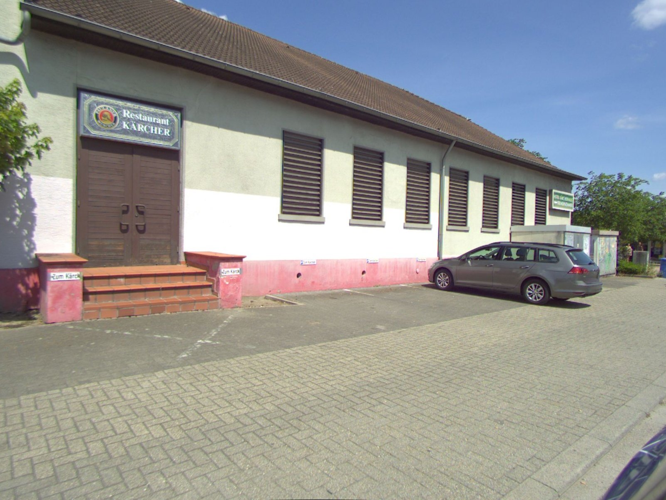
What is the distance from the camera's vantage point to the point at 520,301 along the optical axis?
10.4 meters

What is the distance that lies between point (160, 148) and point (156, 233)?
5.51 feet

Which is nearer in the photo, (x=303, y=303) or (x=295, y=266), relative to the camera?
(x=303, y=303)

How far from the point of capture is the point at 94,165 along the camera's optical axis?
7.57 meters

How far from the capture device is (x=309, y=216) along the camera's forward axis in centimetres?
1083

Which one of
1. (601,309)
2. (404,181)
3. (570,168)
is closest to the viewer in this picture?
(601,309)

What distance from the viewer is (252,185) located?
9693mm

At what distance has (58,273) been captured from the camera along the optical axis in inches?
231

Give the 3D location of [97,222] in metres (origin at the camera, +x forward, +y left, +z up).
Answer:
(7.62, 4.42, 0.50)

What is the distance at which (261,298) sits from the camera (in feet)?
32.2

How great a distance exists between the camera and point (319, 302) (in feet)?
29.5

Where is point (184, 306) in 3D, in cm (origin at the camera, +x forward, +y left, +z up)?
(707, 257, -94)

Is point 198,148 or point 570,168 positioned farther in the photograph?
point 570,168

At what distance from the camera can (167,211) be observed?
8.47m

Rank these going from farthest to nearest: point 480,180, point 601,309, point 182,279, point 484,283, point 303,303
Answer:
point 480,180
point 484,283
point 601,309
point 303,303
point 182,279

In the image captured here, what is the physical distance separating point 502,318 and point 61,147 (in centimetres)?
866

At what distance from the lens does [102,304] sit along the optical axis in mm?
6389

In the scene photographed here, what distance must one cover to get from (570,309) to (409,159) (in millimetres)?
6488

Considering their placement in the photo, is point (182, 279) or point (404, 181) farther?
point (404, 181)

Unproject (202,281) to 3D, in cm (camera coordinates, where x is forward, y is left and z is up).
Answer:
(770, 246, -57)

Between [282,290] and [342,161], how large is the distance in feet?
12.7

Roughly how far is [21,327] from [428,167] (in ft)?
39.9

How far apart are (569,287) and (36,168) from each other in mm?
11202
